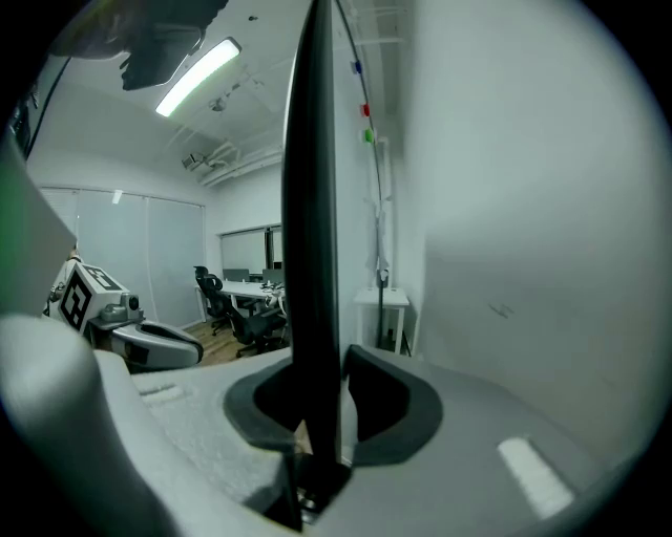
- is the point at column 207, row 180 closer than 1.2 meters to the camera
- no
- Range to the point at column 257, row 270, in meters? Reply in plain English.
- The camera is separated from the point at column 257, row 270 by 2.883 meters.
